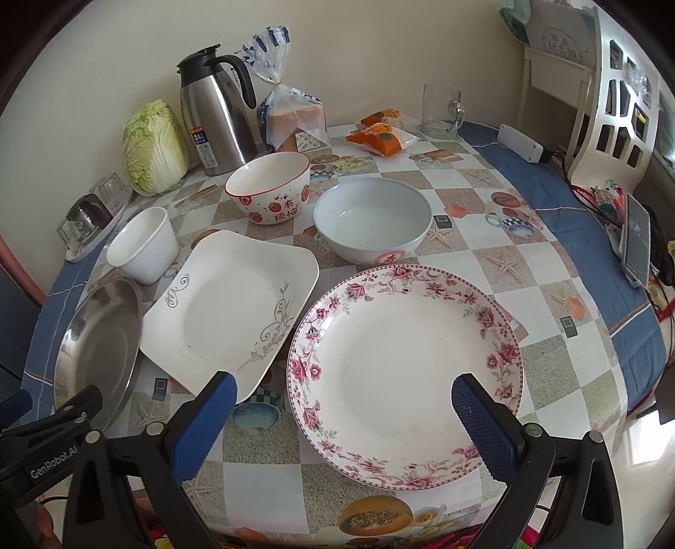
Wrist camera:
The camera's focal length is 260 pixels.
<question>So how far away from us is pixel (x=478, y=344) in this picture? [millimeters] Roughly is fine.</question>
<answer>It's 194 mm away.</answer>
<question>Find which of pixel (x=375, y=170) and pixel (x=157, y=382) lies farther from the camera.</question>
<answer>My answer is pixel (x=375, y=170).</answer>
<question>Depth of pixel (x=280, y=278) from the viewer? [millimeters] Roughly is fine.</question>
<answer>I'd say 249 mm.</answer>
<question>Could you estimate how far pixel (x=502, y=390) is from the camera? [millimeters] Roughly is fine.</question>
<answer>I'd estimate 162 mm.</answer>
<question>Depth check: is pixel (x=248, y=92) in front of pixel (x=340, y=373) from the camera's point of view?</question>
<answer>Nope</answer>
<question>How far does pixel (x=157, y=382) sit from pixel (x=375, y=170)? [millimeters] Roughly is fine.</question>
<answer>Looks like 411 mm.</answer>
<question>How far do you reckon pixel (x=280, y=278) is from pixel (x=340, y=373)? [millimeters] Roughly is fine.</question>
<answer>approx 110 mm</answer>
